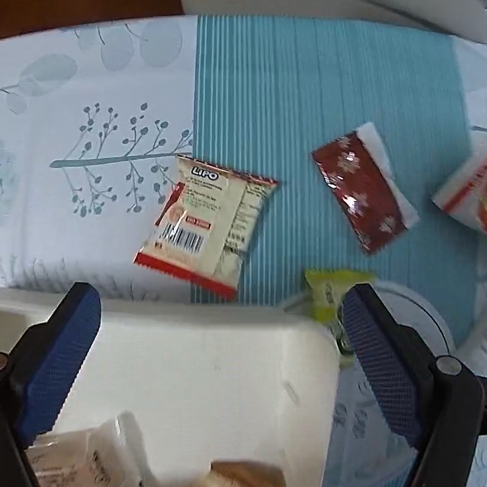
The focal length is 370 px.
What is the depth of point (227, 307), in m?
0.23
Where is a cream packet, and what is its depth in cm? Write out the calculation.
Pixel: (206, 227)
Opposite edges: (183, 280), (226, 168)
Size in pixels = √((226 − 183)² + (280 − 168)²) = 120 px
Real size ≈ 7.8 cm
Distance = focal length × real size ÷ size in pixels = 370 × 7.8 ÷ 120 = 24.1 cm
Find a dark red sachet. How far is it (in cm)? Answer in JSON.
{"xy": [364, 194], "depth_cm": 24.0}
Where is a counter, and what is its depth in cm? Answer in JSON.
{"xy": [280, 74], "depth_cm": 26.6}
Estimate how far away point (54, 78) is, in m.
0.27
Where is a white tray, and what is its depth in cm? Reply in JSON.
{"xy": [298, 361], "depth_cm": 21.3}
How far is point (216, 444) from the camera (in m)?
0.23
